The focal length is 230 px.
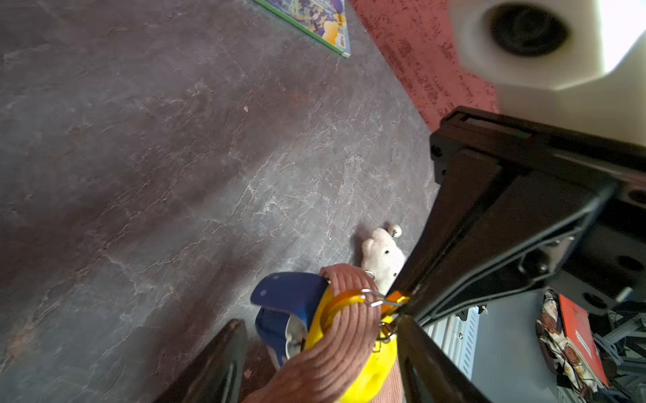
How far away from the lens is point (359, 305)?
98mm

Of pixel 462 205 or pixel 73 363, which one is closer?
pixel 462 205

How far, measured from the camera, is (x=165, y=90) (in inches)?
9.87

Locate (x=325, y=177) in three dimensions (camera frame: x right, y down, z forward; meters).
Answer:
(0.009, -0.033, 0.351)

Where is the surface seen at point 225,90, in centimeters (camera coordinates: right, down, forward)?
(-12.3, -13.3, 29.4)

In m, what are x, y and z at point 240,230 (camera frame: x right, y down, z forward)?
(-0.089, 0.032, 0.254)

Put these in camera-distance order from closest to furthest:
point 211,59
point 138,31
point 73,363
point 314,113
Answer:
point 73,363, point 138,31, point 211,59, point 314,113

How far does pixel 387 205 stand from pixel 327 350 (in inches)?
13.99

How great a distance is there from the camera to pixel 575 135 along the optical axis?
0.305ft

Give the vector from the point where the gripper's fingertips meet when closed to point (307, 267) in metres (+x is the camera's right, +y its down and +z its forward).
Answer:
(-0.017, 0.030, 0.192)

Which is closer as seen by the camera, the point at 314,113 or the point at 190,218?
the point at 190,218

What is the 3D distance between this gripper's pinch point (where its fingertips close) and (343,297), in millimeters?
15

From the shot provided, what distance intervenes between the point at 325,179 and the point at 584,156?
0.277 m

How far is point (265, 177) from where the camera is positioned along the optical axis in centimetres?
29.1

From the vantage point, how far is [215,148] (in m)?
0.264

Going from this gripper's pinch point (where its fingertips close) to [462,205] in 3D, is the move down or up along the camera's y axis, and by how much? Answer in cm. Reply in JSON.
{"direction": "up", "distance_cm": 4.8}

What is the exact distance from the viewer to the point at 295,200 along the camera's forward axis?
307 mm

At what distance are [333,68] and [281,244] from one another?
0.344 m

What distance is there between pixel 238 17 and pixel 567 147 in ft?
1.351

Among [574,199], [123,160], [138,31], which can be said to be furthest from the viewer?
[138,31]

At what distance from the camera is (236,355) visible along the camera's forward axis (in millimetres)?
87

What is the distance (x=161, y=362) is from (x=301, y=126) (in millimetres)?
303

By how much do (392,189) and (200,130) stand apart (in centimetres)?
33.7

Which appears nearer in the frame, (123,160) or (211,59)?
(123,160)

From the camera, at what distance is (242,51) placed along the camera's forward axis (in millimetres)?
328

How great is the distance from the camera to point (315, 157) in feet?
1.151

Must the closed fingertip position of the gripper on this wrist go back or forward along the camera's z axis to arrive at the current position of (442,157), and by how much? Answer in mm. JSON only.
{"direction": "forward", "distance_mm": 34}
